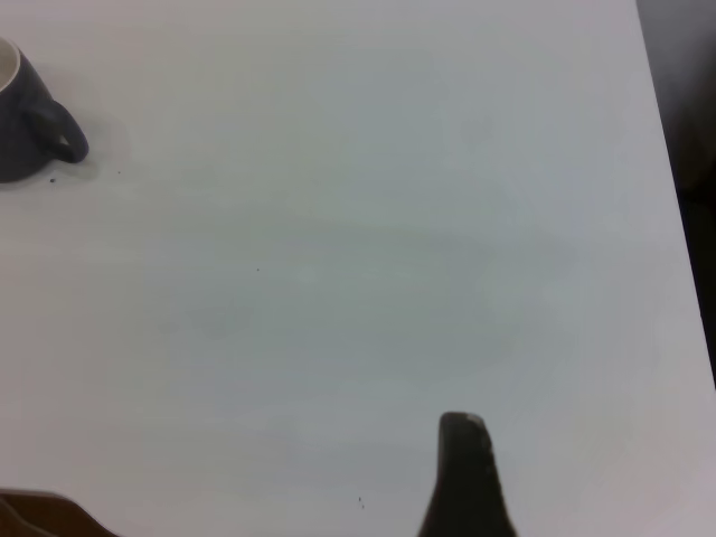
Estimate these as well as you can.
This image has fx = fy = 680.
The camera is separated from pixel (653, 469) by 46.4 centimeters.
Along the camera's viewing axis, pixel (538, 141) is 59.9 centimeters out.
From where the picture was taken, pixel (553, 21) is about 67.2 centimeters away.
